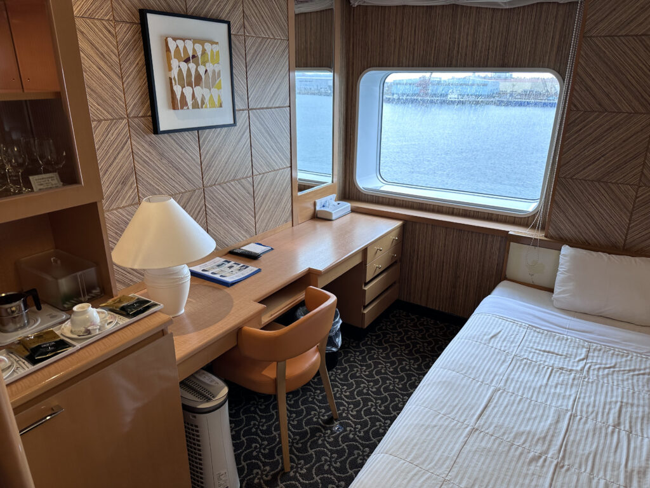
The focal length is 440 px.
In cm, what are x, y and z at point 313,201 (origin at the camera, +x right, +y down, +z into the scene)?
(-9, -32, 338)

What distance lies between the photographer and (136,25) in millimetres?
1937

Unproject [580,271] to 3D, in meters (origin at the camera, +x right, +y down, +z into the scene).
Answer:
(1.51, 0.16, 2.60)

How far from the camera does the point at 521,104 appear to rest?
9.95ft

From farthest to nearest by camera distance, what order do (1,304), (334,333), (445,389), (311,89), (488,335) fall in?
(311,89) > (334,333) > (488,335) > (445,389) > (1,304)

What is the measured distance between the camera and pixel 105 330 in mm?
1442

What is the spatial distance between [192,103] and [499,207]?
2.20 m

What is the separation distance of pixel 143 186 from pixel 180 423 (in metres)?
1.10

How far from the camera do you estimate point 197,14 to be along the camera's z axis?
7.18 feet

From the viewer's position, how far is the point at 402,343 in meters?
3.17

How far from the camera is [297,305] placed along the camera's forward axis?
2.83 meters

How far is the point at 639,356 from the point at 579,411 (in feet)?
2.01

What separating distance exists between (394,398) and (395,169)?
198 centimetres

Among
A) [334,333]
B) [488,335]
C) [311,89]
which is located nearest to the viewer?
[488,335]

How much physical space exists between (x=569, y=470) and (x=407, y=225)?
83.0 inches

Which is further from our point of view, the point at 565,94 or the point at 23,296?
the point at 565,94

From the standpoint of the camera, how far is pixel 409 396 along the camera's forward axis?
2.64 meters

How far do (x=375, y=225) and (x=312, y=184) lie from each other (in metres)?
0.60

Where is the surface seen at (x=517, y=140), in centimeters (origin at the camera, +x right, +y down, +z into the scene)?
(137, -74, 314)

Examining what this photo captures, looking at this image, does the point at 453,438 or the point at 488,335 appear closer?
the point at 453,438

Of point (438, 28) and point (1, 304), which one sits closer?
point (1, 304)

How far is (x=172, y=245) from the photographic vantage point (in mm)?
1696

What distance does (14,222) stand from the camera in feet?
5.47
